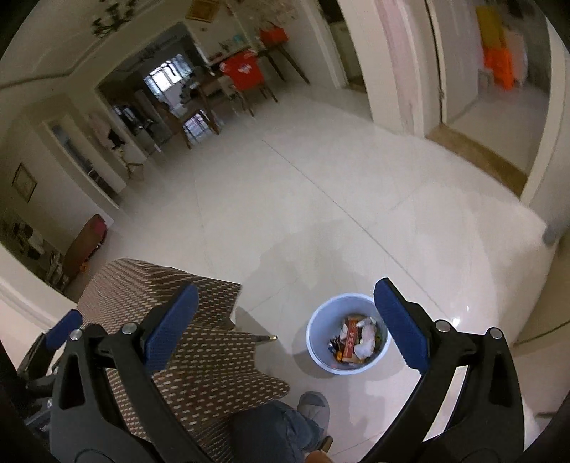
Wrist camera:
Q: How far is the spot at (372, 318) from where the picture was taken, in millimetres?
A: ~686 millimetres
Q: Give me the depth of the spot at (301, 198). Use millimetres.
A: ~1330 millimetres
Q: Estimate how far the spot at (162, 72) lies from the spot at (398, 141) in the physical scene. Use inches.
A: ~192.9 inches
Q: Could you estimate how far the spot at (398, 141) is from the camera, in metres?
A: ~1.324 metres
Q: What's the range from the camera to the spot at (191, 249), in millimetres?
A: ~1440 millimetres
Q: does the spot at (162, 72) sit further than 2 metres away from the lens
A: Yes
